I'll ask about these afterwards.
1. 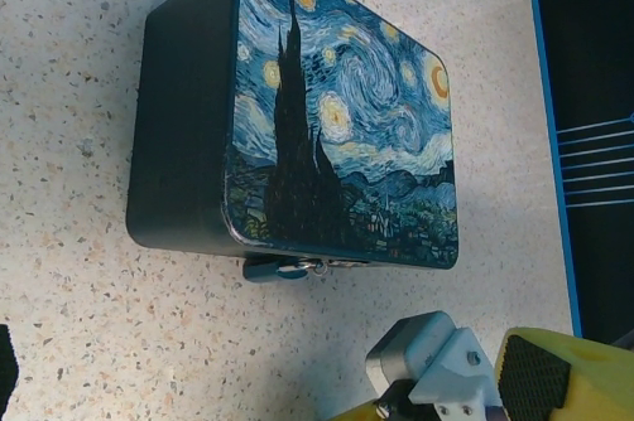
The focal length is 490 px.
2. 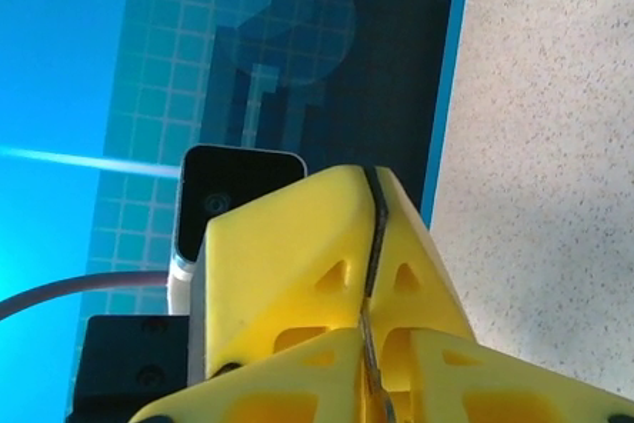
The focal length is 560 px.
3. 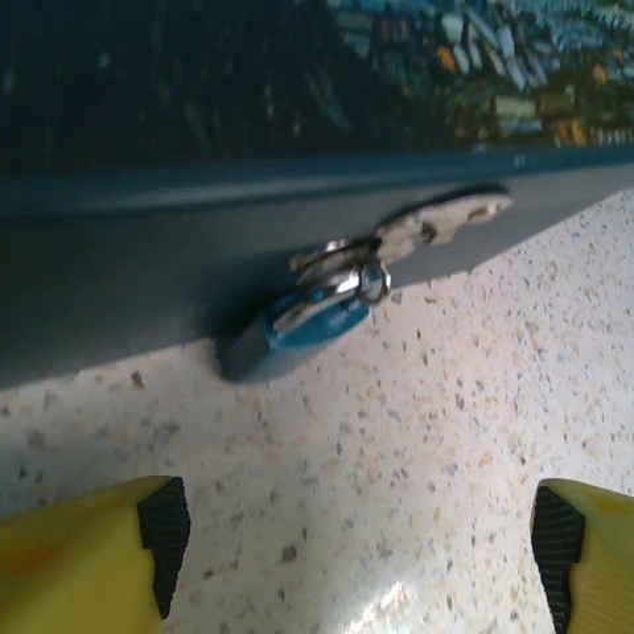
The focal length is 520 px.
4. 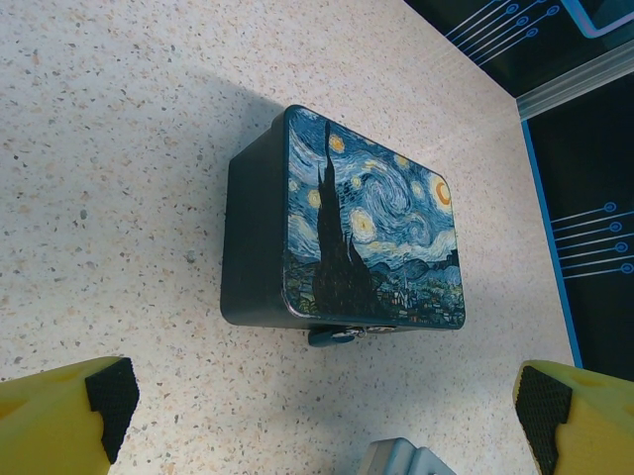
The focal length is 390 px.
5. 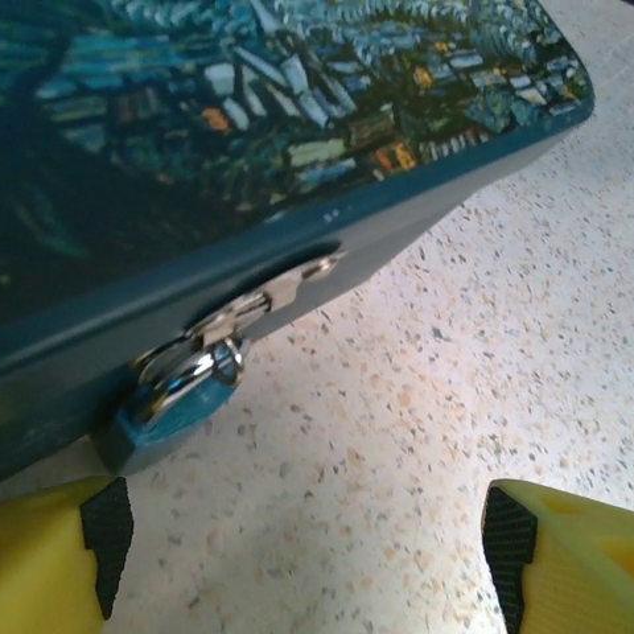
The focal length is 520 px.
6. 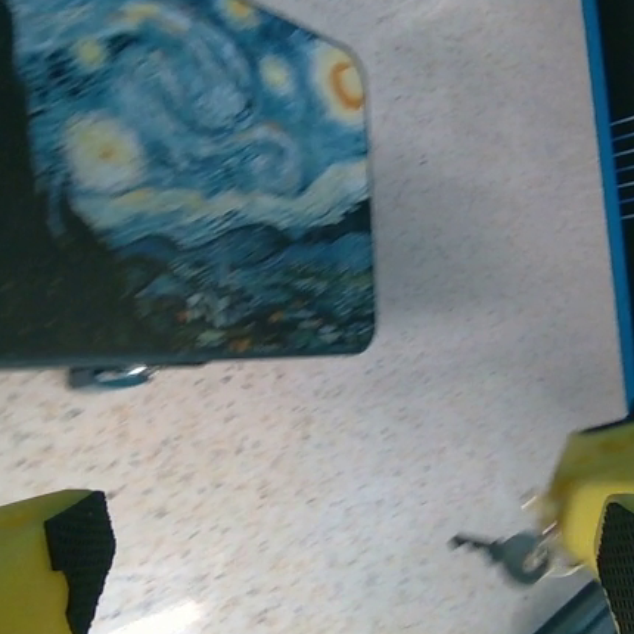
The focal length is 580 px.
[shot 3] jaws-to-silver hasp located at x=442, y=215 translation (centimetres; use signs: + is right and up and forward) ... 1.1, 5.4, -0.2
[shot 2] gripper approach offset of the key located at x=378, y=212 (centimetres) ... 1.2
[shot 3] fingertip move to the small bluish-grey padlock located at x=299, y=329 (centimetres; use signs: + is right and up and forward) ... -1.0, 2.9, 1.4
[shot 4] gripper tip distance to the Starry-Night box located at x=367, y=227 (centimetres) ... 16.1
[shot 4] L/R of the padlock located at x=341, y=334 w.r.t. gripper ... right
